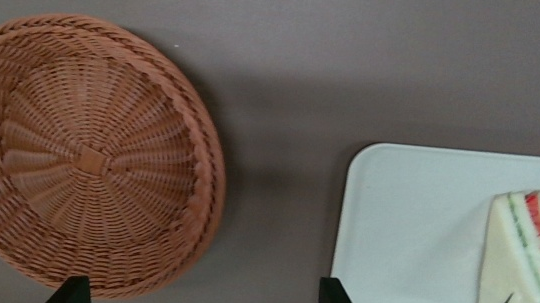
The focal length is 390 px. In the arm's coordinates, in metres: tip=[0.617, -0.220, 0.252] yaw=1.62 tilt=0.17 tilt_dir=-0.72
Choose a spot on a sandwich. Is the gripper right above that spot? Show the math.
Sandwich: pixel (523, 267)
Spot straight below the gripper: (252, 138)
Error right in the picture ≈ 0.261 m
Error up in the picture ≈ -0.111 m
Picture right, in the arm's axes = (cos(yaw), sin(yaw)) = (cos(1.62), sin(1.62)) = (-0.049, 0.999)
Picture up, in the arm's axes = (-sin(yaw), cos(yaw)) = (-0.999, -0.049)
Move = error right * picture right + error up * picture up = 0.261 * (-0.049, 0.999) + (-0.111) * (-0.999, -0.049) = (0.098, 0.266) m
New position = tip + move = (0.617, -0.220) + (0.098, 0.266) = (0.715, 0.046) m
Length of the move = sqrt(0.098^2 + 0.266^2) = 0.283 m
Lined up (within 0.02 m)? 0.283 >= 0.02, so no
